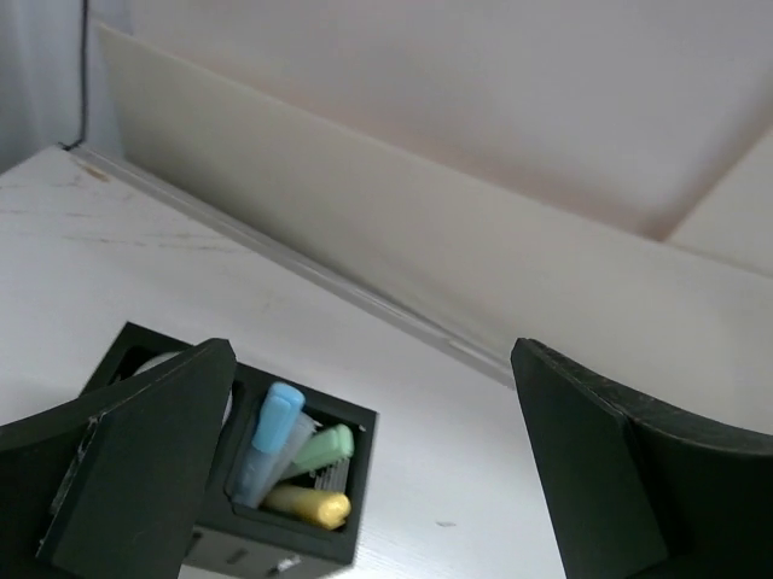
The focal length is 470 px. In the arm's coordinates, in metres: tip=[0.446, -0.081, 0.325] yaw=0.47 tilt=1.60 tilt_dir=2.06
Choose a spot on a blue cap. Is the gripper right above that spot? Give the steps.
Blue cap: at (283, 404)
Spot straight below the gripper: (240, 510)
Offset right in the picture ≈ 0.012 m
Offset up in the picture ≈ 0.064 m
Picture right, in the arm's axes = (cos(yaw), sin(yaw)) = (cos(0.47), sin(0.47)) = (0.892, 0.453)
Picture up, in the arm's axes = (-sin(yaw), cos(yaw)) = (-0.453, 0.892)
Move = offset right * picture right + offset up * picture up = 0.012 * (0.892, 0.453) + 0.064 * (-0.453, 0.892) = (-0.018, 0.063) m
Target = tip + move = (0.446, -0.081) + (-0.018, 0.063) = (0.428, -0.018) m
Distance to move = sqrt((-0.018)^2 + 0.063^2) = 0.066 m
Lined up (within 0.02 m)? 0.066 >= 0.02, so no
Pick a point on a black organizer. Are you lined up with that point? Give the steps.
Black organizer: at (237, 542)
Spot straight below the gripper: (240, 510)
Offset right in the picture ≈ 0.005 m
Offset up in the picture ≈ -0.013 m
Picture right, in the arm's axes = (cos(yaw), sin(yaw)) = (cos(0.47), sin(0.47)) = (0.892, 0.453)
Picture up, in the arm's axes = (-sin(yaw), cos(yaw)) = (-0.453, 0.892)
Move = offset right * picture right + offset up * picture up = 0.005 * (0.892, 0.453) + (-0.013) * (-0.453, 0.892) = (0.010, -0.009) m
Target = tip + move = (0.446, -0.081) + (0.010, -0.009) = (0.456, -0.090) m
Distance to move = sqrt(0.010^2 + (-0.009)^2) = 0.013 m
Lined up (within 0.02 m)? 0.013 < 0.02, so yes
